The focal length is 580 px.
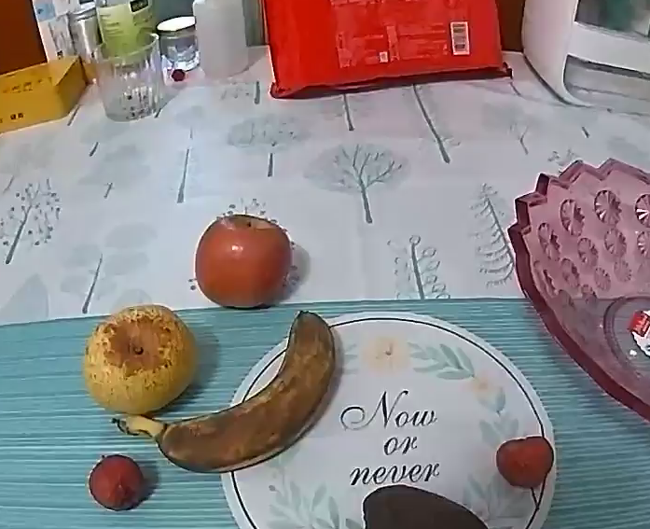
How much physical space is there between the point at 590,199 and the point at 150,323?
34.0 cm

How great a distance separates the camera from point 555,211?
405 millimetres

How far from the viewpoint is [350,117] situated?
1.999 feet

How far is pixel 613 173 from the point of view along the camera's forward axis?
43.0 cm

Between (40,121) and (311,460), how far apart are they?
1.891 feet

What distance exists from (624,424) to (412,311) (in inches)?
6.56

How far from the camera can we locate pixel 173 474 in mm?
313

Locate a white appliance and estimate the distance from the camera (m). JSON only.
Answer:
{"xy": [634, 8], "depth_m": 0.552}

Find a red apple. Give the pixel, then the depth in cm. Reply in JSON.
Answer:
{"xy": [244, 260], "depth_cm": 38.0}

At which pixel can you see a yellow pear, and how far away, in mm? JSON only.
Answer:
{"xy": [140, 360], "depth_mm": 316}

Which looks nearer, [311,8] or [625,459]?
[625,459]

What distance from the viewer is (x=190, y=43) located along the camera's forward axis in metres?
0.701

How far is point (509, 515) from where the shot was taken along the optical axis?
0.288 meters

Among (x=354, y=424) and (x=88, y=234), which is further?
(x=88, y=234)

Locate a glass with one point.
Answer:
(128, 78)

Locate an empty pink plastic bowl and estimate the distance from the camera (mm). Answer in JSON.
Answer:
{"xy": [578, 232], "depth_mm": 416}

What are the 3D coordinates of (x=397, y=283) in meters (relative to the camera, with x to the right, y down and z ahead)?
(0.053, 0.013, 0.423)

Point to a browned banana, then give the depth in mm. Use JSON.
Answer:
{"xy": [261, 400], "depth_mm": 315}

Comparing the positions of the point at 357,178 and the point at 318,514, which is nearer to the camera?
the point at 318,514

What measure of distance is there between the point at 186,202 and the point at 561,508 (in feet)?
1.278

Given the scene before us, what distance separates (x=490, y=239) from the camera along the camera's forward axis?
1.511 ft

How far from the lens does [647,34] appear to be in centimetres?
56.7

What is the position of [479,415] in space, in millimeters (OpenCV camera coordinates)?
(96, 92, 338)
